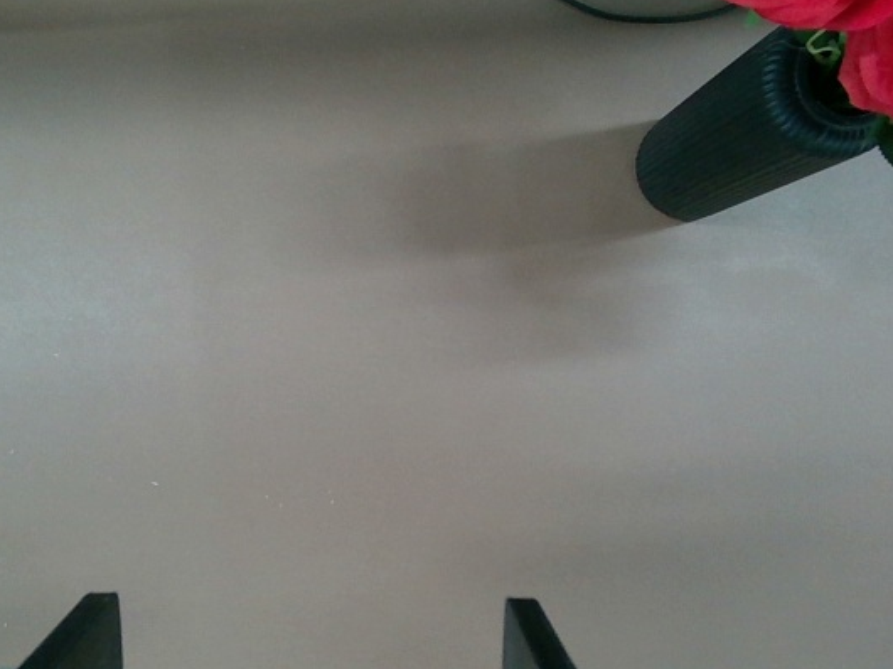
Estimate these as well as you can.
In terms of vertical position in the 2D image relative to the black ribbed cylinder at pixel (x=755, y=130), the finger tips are further down.
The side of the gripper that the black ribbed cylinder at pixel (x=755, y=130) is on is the right.
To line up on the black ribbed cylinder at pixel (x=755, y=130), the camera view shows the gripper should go up.
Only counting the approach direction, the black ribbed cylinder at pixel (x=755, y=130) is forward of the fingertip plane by 27.1 cm.
